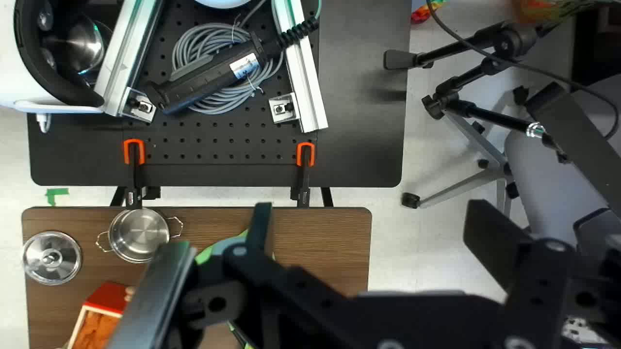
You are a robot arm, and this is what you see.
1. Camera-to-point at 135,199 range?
0.576 m
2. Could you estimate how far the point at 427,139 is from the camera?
1.443 m
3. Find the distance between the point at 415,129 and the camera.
1.434 m
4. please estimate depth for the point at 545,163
0.869 m
